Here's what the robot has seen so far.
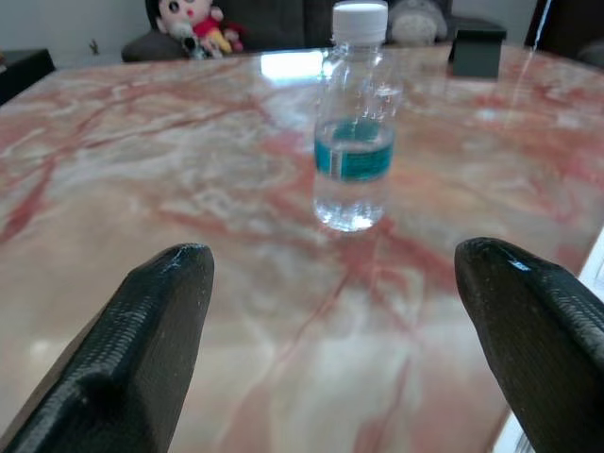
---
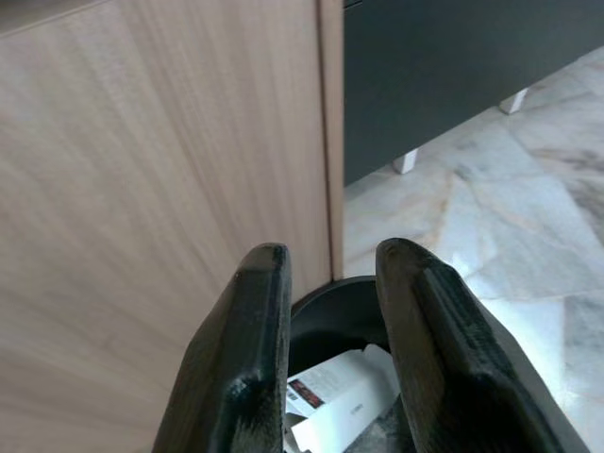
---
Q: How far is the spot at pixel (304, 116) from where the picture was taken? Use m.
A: 0.295
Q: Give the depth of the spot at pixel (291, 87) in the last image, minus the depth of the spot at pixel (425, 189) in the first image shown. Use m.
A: -0.046
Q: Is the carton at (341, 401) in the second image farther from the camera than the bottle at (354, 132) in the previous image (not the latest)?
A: Yes
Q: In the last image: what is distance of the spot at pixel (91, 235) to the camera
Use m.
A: 0.256
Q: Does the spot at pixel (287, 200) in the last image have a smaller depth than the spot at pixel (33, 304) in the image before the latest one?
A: No
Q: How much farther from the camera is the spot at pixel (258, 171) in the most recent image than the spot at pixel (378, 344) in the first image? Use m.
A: 0.115
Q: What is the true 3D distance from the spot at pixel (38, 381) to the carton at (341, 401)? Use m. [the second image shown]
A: 0.352
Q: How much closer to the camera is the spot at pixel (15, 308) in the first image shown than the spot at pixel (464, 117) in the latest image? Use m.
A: 0.571
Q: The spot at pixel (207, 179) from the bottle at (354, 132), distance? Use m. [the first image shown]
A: 0.161
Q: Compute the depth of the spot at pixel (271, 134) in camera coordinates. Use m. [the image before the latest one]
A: 0.415
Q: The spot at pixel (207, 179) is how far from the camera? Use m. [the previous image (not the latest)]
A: 0.336
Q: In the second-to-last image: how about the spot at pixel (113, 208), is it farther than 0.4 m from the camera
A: No
